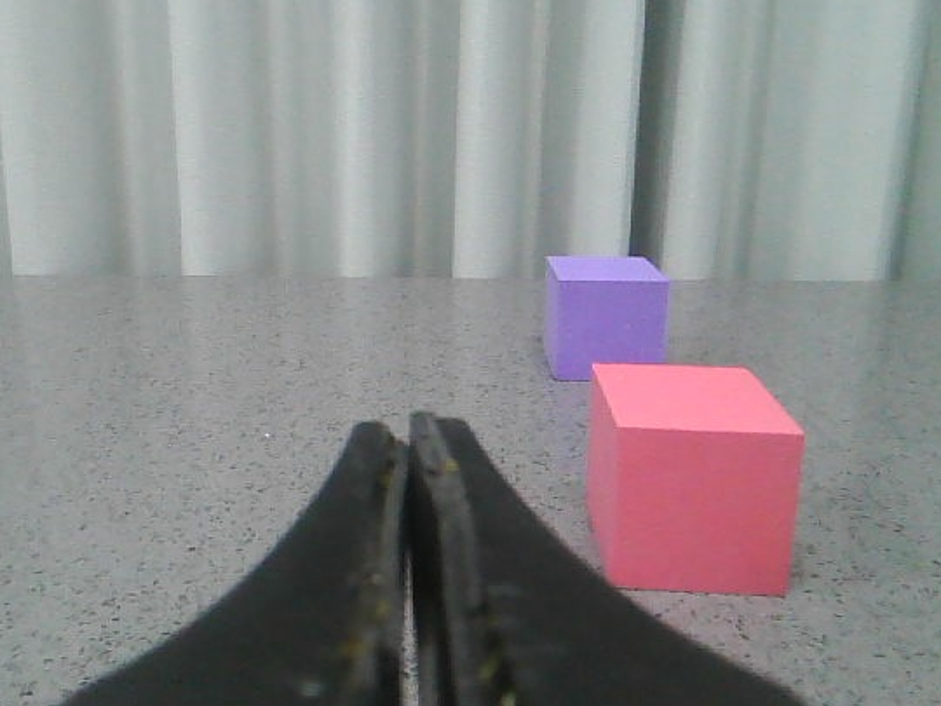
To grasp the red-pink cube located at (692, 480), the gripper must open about 8 cm.
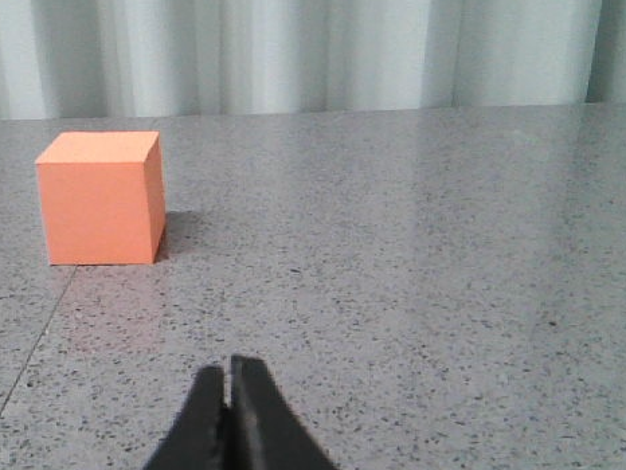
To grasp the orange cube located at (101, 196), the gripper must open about 7 cm.
